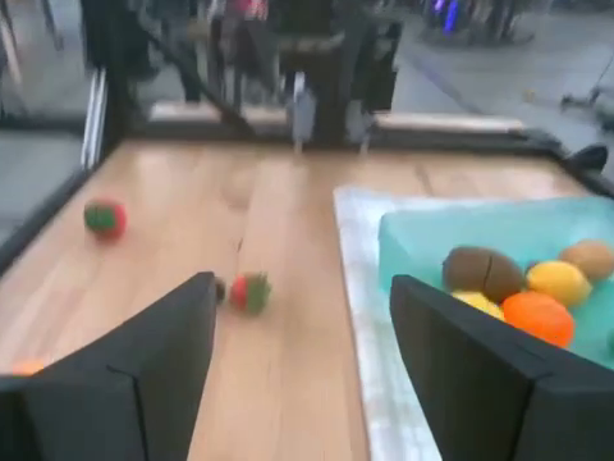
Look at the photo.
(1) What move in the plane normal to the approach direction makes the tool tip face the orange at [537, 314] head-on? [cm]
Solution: 20.2 centimeters right, 12.3 centimeters down
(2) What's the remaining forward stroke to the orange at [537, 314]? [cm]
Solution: 18.2 centimeters
